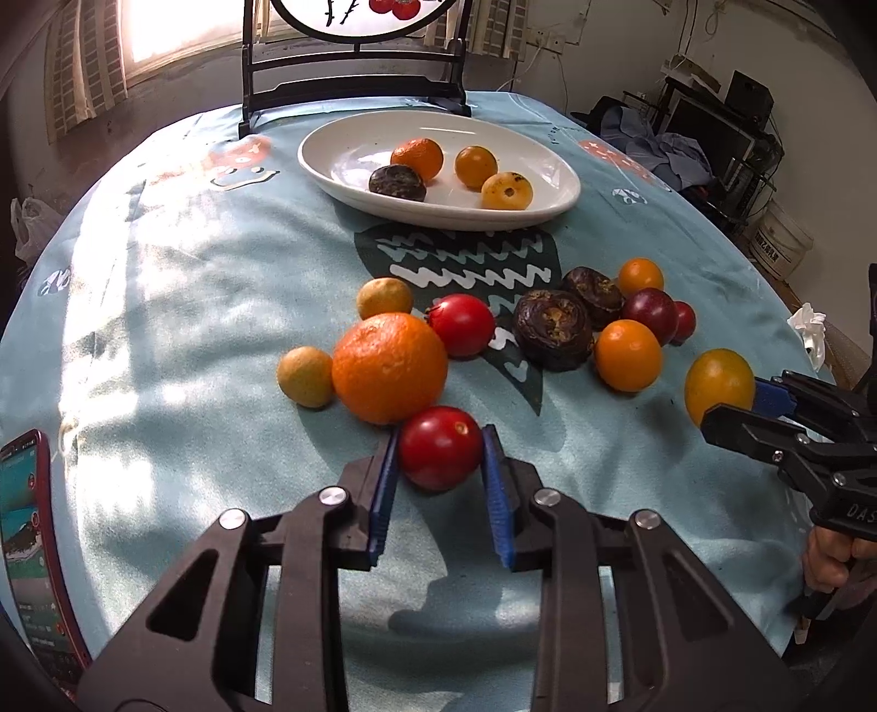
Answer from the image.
the white plate observed depth: 0.285 m
3D distance between the soft blue cloth at (153, 322) and the white plate at (342, 154): 0.235 m
the small red tomato at (439, 443) physical width: 0.028 m
depth reading for the large orange at (391, 362): 0.116 m
